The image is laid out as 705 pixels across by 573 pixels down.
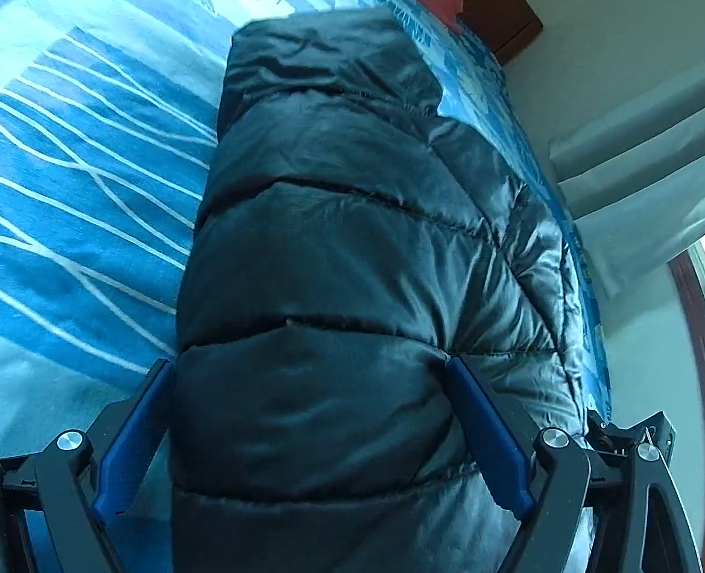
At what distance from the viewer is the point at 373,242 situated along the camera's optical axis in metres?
0.105

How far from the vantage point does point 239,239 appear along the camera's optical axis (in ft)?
0.321

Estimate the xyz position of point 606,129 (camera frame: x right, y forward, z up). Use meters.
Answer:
(0.757, 0.816, 0.434)

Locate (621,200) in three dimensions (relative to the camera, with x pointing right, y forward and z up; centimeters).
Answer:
(65.8, 70.0, 19.1)

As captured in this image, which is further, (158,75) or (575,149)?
(575,149)

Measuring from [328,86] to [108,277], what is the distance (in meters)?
0.106

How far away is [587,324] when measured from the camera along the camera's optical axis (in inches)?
27.94

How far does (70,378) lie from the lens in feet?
0.280

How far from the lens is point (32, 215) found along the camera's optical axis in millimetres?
86

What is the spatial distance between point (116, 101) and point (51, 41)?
0.171 feet

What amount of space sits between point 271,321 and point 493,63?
170.1 centimetres

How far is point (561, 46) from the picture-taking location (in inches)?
46.38

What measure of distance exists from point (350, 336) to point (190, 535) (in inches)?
2.72

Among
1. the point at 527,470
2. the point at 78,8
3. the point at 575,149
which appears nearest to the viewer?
the point at 527,470

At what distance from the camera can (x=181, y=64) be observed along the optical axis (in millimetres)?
155

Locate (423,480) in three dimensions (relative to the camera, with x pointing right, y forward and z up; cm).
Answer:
(2.0, 9.0, -5.3)

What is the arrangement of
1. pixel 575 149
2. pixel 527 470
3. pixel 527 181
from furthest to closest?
pixel 575 149 > pixel 527 181 > pixel 527 470

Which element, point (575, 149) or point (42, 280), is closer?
point (42, 280)

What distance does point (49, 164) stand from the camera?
9.4cm

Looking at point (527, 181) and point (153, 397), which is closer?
point (153, 397)

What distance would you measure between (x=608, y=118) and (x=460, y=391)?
114.6 cm

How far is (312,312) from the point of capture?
91 mm
